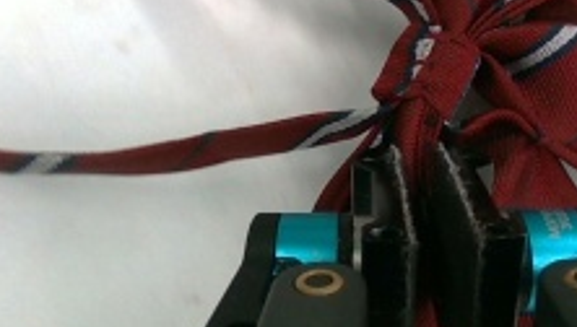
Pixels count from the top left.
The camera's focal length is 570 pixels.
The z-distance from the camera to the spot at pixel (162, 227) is 12.8 centimeters.
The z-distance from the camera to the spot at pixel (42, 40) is 14.1 centimeters.
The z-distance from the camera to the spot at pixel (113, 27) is 14.0 centimeters.
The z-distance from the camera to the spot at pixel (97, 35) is 14.0 centimeters.
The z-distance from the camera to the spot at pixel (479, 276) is 6.9 centimeters.
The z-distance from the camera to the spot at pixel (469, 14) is 9.2 centimeters.
